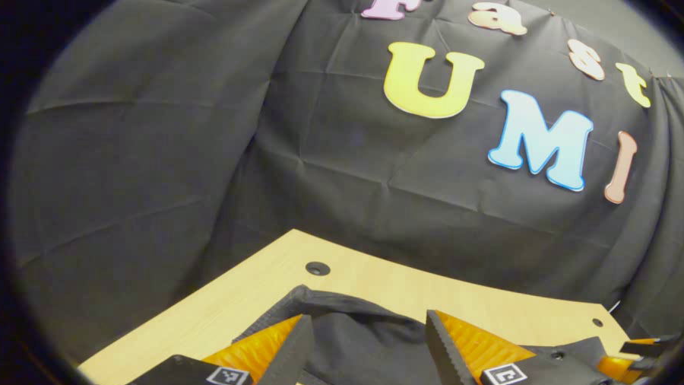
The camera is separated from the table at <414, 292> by 54 centimeters.
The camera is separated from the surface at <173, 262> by 86 centimeters.
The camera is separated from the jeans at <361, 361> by 30 centimeters.
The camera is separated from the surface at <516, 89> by 62 centimeters.
